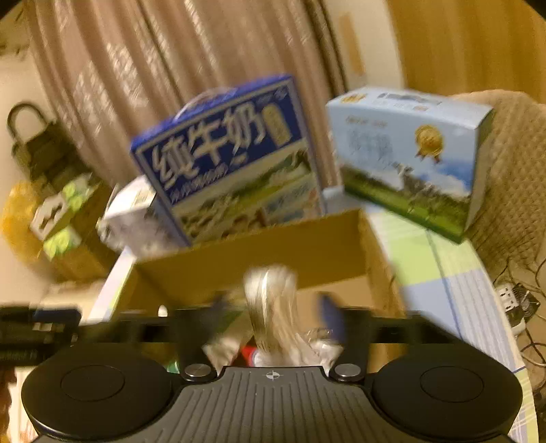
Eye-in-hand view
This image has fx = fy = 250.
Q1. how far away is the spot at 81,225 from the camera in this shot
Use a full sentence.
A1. In this image, the depth of the spot at 81,225 is roughly 95.0 centimeters.

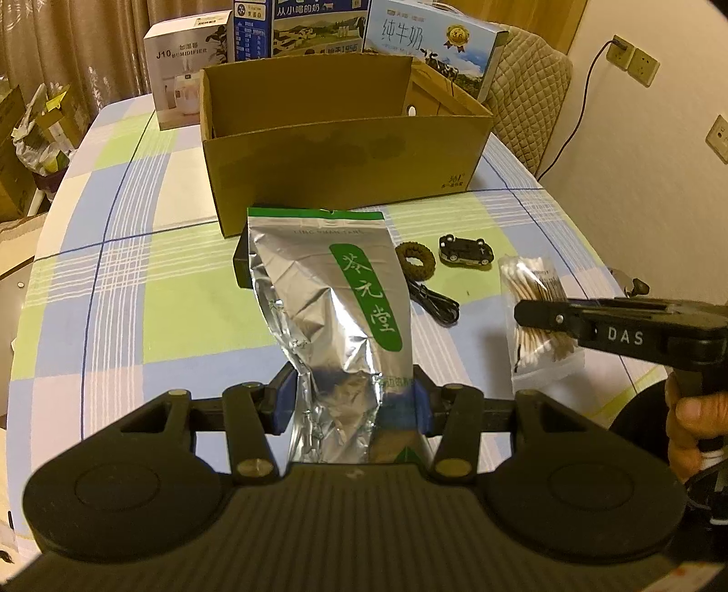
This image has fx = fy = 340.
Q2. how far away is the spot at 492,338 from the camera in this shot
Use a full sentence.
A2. In this image, the depth of the spot at 492,338 is roughly 32.5 centimeters.

